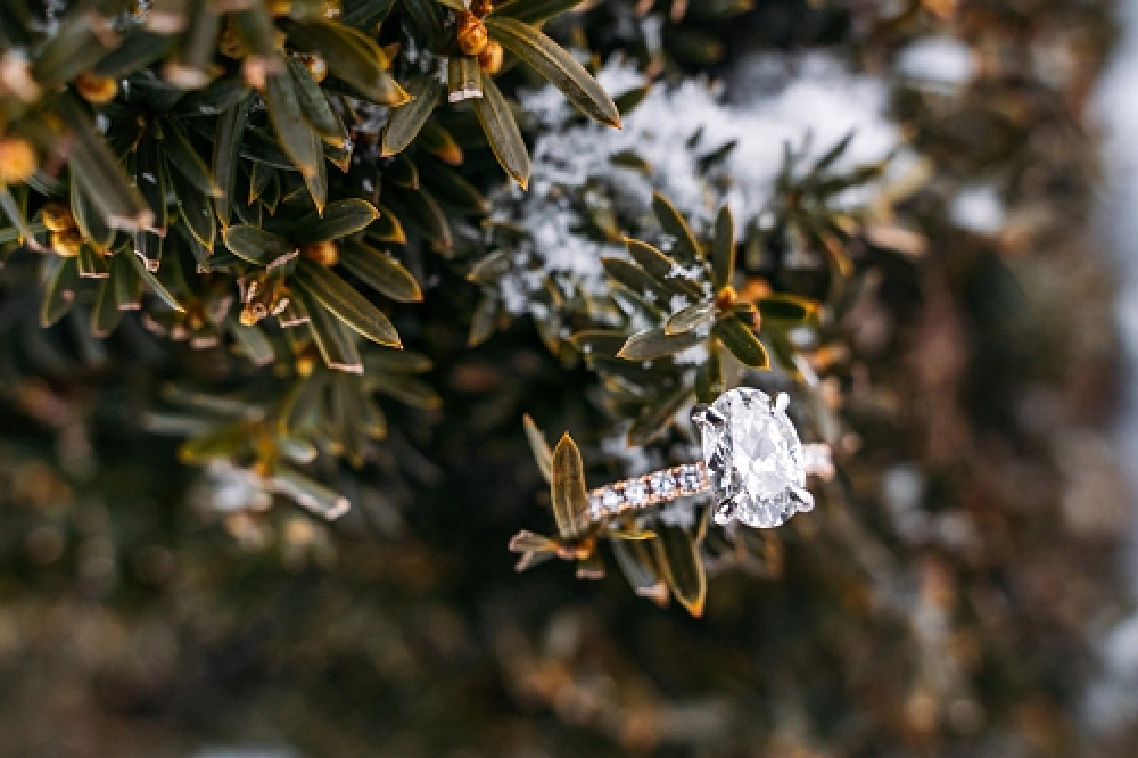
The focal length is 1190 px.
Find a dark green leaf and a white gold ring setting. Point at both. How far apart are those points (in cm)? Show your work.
Dark green leaf: pixel (556, 67), depth ~ 8.6 cm
White gold ring setting: pixel (734, 465), depth ~ 8.6 cm
Offset in the image plane ~ 3.1 cm
Depth offset = 8.6 - 8.6 = 0.0 cm
Distance = sqrt(offset in the image plane**2 + depth offset**2) = sqrt(3.1**2 + 0.0**2) = 3.1 cm
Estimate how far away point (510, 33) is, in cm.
8.7
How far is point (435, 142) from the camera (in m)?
0.095
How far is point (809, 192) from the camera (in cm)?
11.2
